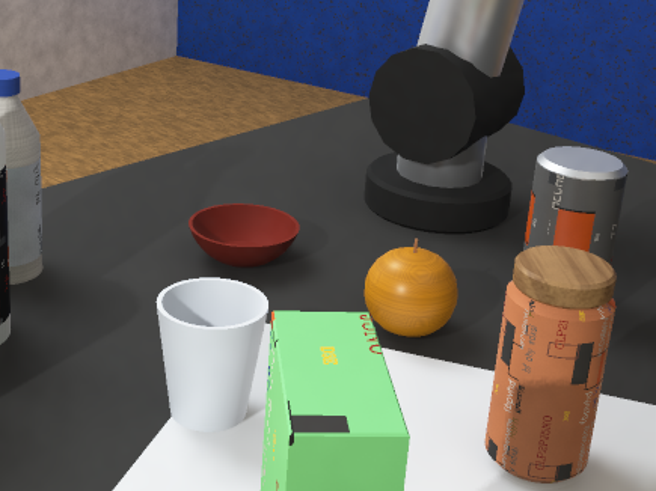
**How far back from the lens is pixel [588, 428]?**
63.1 cm.

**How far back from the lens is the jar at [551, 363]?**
60.4 cm.

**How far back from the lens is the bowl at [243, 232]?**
91.9 cm.

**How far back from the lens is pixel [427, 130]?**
94.5 cm.

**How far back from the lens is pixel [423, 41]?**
95.0 cm.

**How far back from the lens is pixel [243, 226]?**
92.1 cm.

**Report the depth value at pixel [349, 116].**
128.2 cm.

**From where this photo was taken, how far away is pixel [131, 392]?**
69.4 cm.

